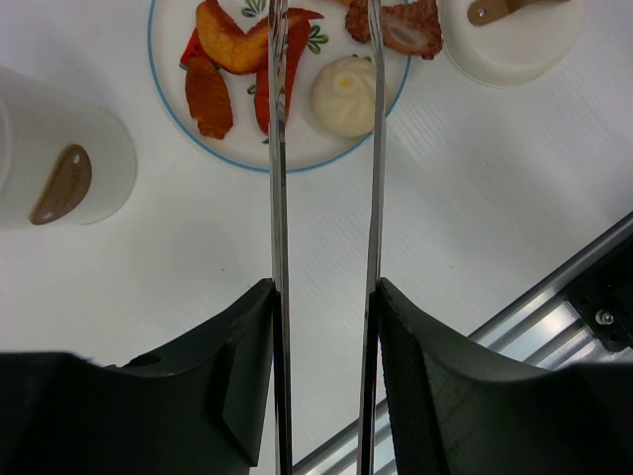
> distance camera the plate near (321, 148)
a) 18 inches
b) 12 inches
b
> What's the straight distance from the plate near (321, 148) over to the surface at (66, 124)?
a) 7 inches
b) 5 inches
a
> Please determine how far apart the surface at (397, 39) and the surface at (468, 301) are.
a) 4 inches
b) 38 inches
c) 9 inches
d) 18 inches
c
